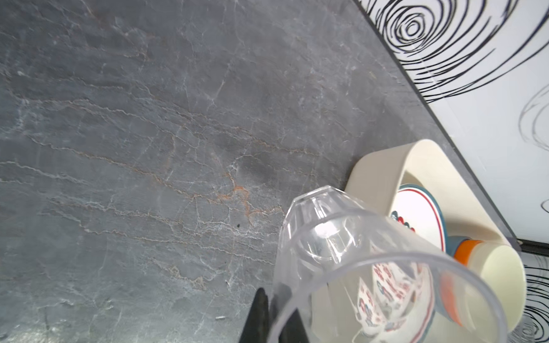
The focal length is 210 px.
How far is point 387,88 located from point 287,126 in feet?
0.637

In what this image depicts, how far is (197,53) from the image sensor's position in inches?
7.51

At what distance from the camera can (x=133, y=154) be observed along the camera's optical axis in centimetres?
16.5

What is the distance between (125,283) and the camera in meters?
0.159

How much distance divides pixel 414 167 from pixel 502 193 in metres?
0.467

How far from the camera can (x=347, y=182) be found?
0.265m

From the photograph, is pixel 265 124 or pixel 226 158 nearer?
pixel 226 158

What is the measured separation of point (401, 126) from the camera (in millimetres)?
339

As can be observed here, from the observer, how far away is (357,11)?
29.7cm

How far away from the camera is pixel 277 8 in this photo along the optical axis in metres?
0.233

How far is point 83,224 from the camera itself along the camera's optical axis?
0.487 feet

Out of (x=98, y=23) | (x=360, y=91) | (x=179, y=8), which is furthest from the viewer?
(x=360, y=91)

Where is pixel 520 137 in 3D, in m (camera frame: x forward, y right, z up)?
(0.394, 0.459, 0.060)

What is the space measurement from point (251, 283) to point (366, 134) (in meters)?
0.233

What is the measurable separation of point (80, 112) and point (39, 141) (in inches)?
1.15

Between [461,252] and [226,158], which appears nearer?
[226,158]

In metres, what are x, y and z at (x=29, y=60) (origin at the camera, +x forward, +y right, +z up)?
(0.140, -0.161, 0.068)
